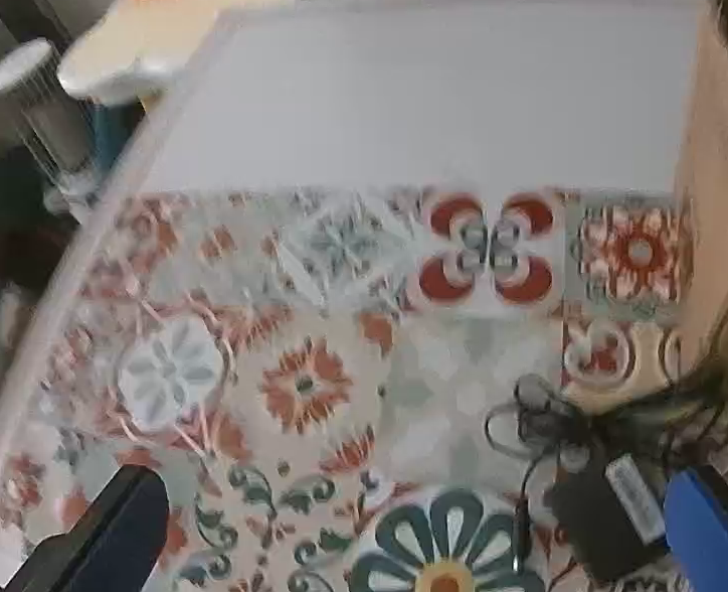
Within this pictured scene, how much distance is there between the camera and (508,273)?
1.163ft

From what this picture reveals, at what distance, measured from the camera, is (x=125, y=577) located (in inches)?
3.57

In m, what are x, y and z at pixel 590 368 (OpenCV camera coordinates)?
(0.118, 0.038, 0.306)

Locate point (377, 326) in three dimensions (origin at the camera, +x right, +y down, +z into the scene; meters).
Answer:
(0.008, 0.018, 0.353)

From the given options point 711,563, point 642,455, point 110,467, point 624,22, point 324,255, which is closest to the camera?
point 711,563

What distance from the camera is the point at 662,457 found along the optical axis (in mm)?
266

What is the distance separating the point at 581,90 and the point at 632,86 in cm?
4.2

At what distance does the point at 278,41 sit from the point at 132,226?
0.811 ft

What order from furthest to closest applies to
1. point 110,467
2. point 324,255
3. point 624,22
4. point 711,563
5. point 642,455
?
point 624,22, point 324,255, point 110,467, point 642,455, point 711,563

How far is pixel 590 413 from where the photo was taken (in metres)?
0.268

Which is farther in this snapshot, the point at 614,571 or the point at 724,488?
the point at 614,571

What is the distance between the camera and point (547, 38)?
19.15 inches

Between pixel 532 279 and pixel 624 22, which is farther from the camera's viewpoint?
pixel 624 22

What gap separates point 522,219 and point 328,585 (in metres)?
0.242

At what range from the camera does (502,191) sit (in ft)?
1.286

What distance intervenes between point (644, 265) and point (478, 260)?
0.100 m

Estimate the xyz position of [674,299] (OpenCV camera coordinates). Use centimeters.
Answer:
(17.5, 0.2, 31.8)

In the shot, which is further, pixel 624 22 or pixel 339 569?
pixel 624 22

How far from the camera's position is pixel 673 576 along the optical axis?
0.235 metres

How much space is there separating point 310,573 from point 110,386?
18.2 cm

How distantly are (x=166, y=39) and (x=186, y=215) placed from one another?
3.079 feet

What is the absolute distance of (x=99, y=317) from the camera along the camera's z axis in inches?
16.16

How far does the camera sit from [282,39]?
0.573 m
